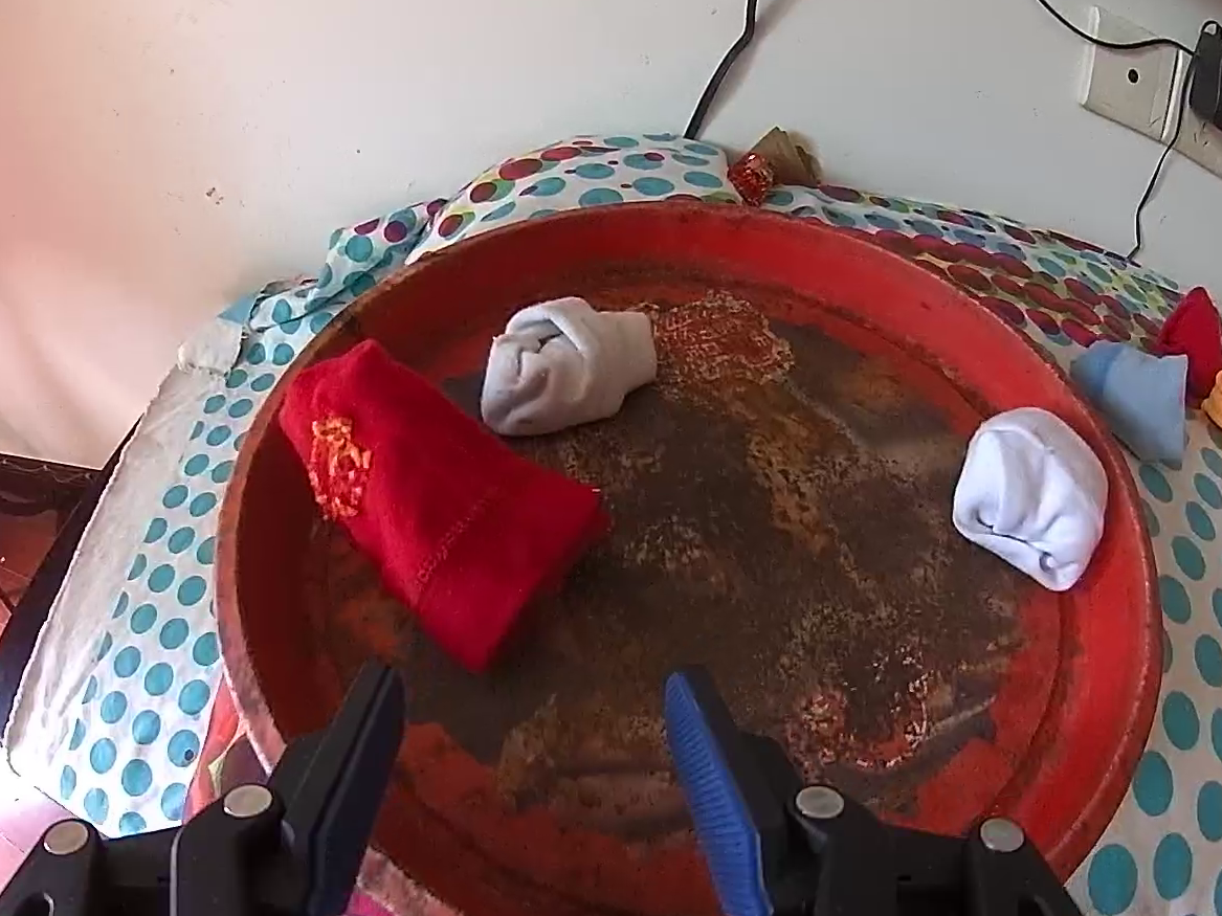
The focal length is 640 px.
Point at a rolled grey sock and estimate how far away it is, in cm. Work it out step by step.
Location: (570, 369)
Opposite edges: (552, 301), (576, 425)
Size in pixels = √((576 − 552)² + (425 − 301)²) = 126 px
True size ≈ 4.8 cm
Depth = focal length × true size / size in pixels = 640 × 4.8 / 126 = 24.4 cm
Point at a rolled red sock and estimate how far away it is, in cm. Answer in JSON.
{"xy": [429, 503], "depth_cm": 17.2}
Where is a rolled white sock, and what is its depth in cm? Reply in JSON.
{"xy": [1029, 491], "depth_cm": 16.4}
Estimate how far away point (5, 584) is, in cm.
98.6
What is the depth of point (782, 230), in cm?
28.0
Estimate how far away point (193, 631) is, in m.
0.377
